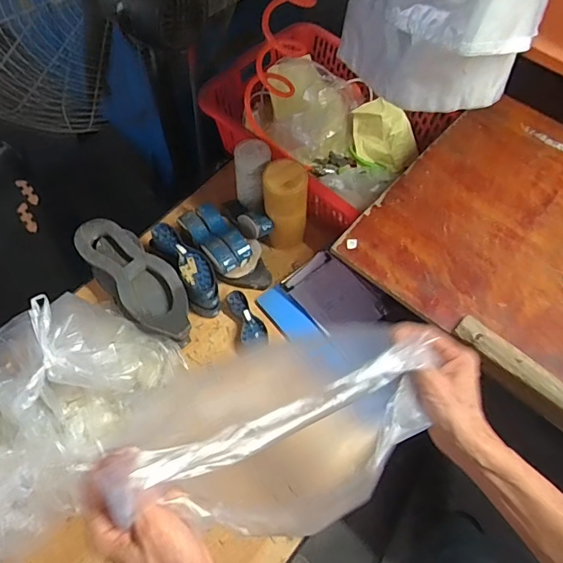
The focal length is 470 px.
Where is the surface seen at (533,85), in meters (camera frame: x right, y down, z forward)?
(0.484, -0.376, 0.896)

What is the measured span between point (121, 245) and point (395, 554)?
43.71 inches

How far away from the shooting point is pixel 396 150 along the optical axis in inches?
39.62

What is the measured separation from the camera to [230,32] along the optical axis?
1.101 m

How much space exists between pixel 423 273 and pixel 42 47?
29.59 inches

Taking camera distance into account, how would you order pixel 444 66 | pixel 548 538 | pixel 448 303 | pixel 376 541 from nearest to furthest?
pixel 548 538 < pixel 444 66 < pixel 448 303 < pixel 376 541

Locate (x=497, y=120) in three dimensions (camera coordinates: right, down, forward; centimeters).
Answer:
(38.0, -28.3, 82.0)

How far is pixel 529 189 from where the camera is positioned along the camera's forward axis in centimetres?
77.8

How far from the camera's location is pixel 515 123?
0.830 meters

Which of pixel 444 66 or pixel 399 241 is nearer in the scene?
pixel 444 66

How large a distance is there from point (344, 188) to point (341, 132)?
13.9 centimetres

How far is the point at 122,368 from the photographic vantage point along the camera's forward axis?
2.484 feet

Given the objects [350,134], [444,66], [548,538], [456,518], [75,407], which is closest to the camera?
[548,538]

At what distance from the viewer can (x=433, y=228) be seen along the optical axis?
73.8 centimetres

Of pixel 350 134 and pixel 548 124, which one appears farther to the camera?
pixel 350 134

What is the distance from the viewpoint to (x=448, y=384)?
1.491 feet

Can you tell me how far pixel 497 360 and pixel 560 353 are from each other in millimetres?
95

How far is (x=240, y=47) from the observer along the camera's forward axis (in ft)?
3.677

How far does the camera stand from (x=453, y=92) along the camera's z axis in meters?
0.519

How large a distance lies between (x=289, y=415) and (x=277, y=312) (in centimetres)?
48.9

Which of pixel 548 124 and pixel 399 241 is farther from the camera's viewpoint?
pixel 548 124

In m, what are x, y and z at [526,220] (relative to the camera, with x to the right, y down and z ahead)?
(0.395, -0.098, 0.753)

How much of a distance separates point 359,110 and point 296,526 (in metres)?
0.827
